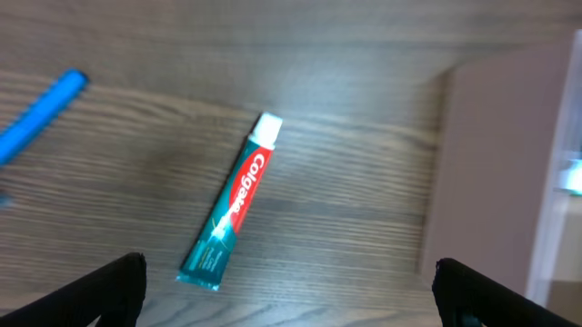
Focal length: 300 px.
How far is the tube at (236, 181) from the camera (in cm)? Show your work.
Actual size ~ 14.2 cm
Edge pixels: (196, 284), (264, 113)
Apparent size = sqrt((264 - 196)**2 + (284 - 113)**2) = 184 px
Distance = focal length * actual size / apparent size = 300 * 14.2 / 184 = 23.2 cm
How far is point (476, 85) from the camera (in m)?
0.213
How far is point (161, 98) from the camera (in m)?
0.219
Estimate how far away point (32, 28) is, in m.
0.203
